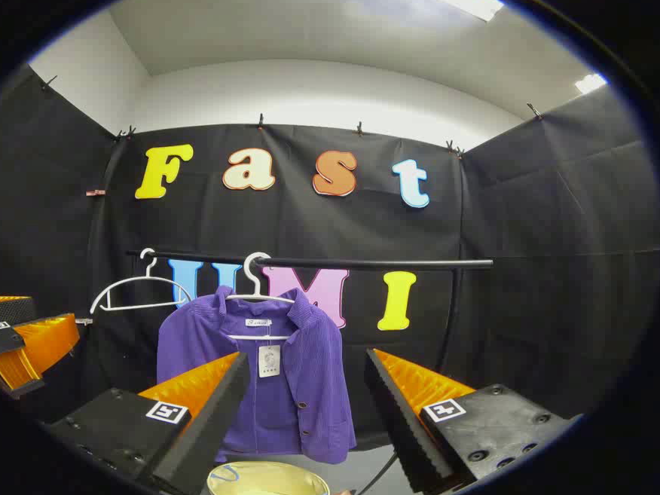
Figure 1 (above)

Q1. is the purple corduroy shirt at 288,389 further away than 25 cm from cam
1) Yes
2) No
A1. 1

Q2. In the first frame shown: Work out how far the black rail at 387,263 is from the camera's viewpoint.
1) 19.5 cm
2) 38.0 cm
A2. 2

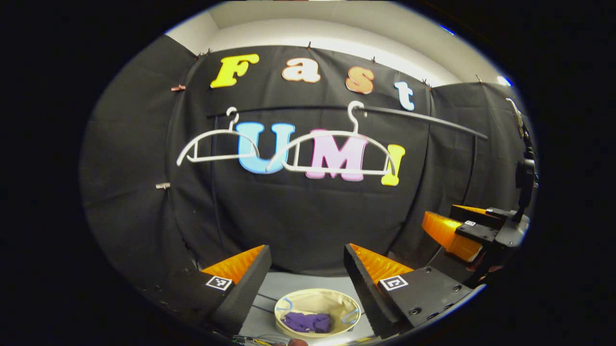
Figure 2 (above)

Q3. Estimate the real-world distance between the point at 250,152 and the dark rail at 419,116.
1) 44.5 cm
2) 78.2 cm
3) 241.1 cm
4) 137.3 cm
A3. 2

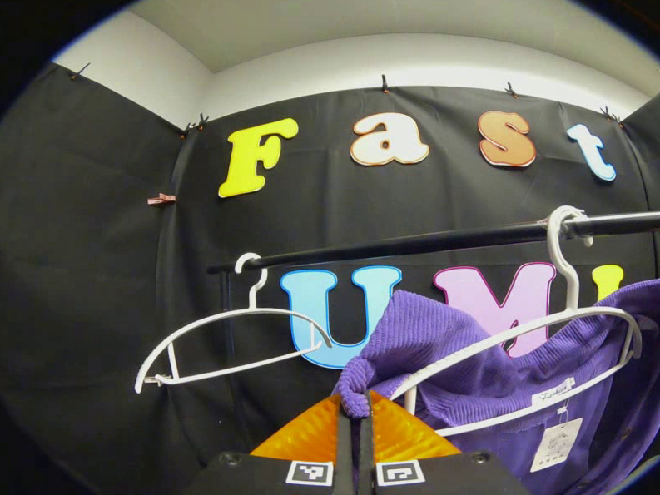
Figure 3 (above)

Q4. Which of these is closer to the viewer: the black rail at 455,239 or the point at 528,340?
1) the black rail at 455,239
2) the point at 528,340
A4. 1

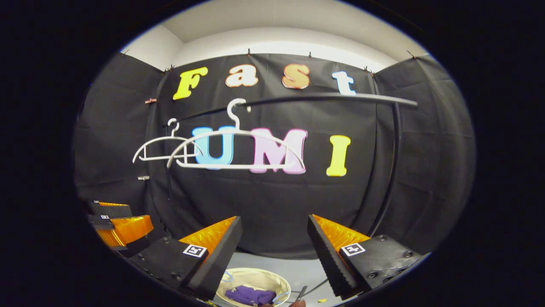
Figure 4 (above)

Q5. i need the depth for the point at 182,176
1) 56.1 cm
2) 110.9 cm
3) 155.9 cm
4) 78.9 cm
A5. 4

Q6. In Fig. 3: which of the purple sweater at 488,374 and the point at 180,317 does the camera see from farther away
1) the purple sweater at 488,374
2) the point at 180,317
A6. 2

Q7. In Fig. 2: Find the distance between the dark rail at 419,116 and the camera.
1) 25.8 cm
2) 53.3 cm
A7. 1

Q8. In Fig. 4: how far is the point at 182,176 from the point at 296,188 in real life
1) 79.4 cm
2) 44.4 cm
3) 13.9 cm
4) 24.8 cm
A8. 1

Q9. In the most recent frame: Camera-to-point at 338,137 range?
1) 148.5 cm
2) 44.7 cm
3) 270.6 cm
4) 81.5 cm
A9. 4

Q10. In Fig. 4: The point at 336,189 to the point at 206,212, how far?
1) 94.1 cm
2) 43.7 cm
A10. 1

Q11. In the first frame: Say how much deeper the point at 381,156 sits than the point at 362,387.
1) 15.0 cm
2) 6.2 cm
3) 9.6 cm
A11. 1

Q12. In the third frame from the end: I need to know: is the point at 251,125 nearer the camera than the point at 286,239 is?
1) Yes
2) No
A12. 1

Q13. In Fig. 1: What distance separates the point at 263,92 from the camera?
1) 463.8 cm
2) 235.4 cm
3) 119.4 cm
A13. 3

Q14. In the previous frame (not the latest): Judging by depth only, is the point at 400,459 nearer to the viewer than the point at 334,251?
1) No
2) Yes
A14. 2

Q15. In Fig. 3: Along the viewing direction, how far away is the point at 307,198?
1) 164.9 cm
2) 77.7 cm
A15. 2

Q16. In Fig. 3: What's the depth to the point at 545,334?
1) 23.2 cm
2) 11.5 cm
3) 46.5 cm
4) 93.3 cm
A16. 3

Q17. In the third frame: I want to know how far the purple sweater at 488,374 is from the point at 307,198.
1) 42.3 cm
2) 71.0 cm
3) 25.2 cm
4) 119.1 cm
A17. 2

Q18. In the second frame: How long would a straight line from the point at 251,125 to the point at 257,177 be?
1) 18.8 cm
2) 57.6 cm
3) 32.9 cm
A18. 3

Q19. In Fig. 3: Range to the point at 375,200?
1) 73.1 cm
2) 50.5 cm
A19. 1

